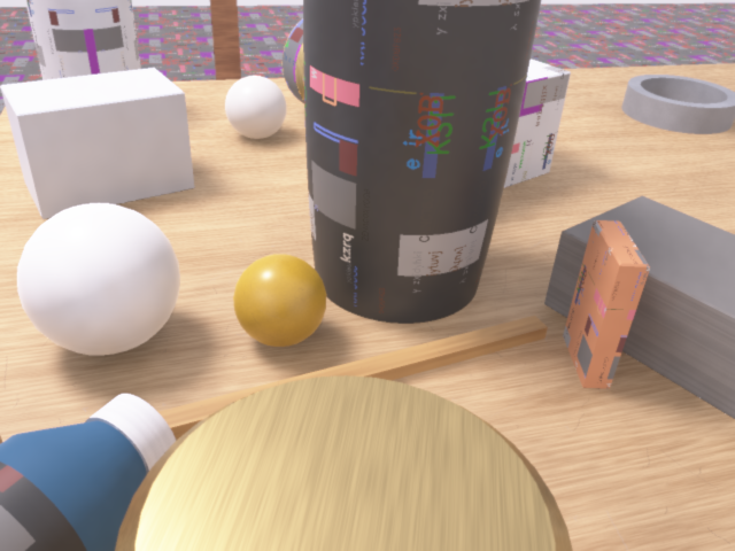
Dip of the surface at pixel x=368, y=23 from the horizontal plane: 90°
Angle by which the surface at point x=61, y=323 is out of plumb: 0°
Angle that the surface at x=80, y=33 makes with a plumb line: 0°
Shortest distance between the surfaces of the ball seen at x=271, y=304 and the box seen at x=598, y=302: 12 cm
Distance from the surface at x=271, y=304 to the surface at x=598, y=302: 14 cm
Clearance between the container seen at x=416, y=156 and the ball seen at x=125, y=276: 7 cm
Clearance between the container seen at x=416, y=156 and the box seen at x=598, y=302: 5 cm
